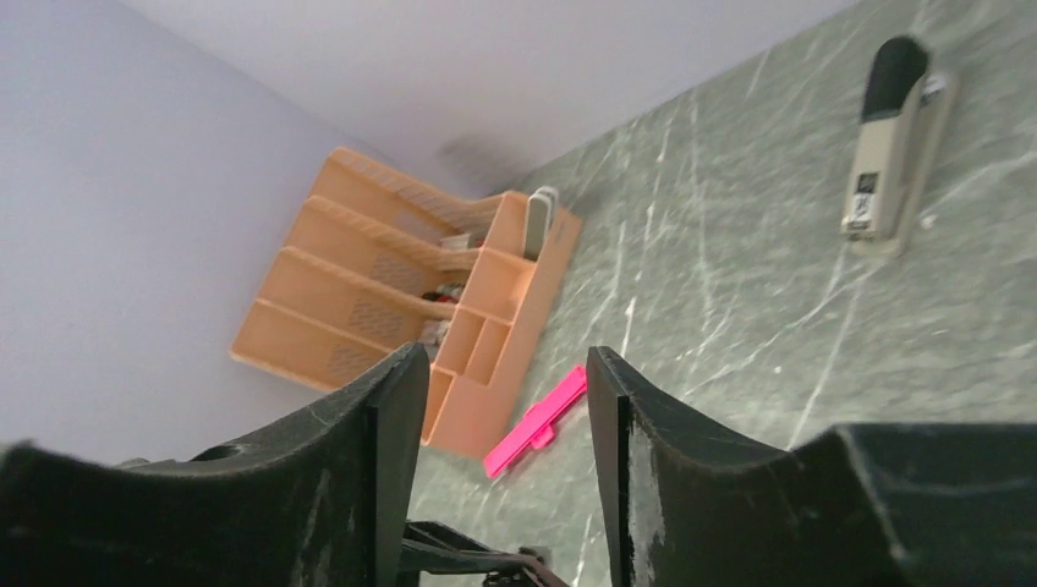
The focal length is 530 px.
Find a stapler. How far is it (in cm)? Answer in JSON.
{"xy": [909, 94], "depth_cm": 35.5}
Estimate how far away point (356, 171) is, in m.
0.817
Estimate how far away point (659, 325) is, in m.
0.507
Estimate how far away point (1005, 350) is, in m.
0.296
